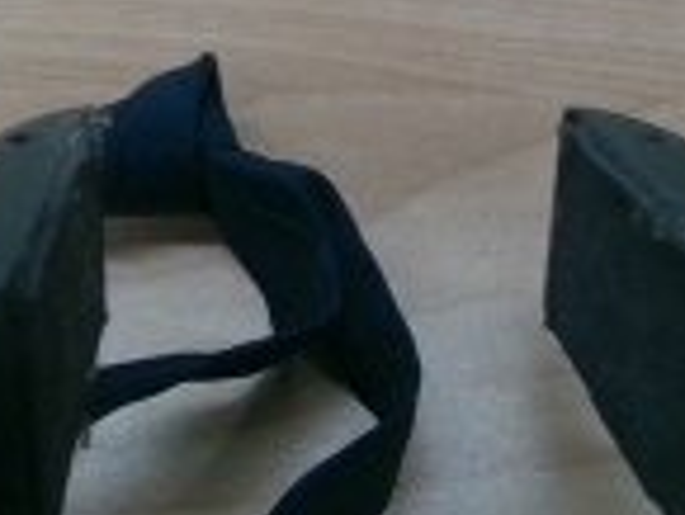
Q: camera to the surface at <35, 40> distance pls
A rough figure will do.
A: Roughly 15 cm.
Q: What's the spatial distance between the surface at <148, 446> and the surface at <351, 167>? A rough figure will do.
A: ~4 cm
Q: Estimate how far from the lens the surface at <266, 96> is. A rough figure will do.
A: Looks like 14 cm.
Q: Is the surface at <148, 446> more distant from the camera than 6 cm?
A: yes
